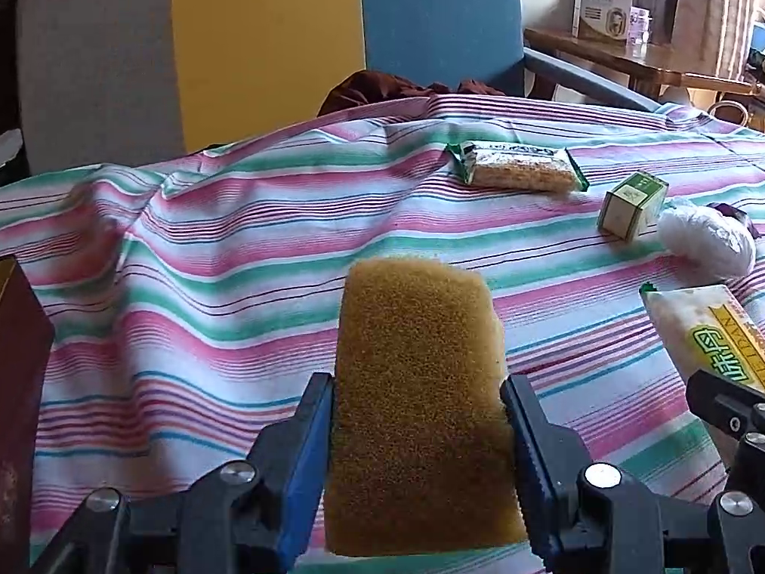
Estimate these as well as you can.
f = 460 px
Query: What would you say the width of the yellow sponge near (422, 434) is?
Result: roughly 1.6 in
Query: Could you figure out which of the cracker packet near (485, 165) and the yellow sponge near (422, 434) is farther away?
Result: The cracker packet is further away.
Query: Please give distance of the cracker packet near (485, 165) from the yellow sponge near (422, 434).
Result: approx 11.2 in
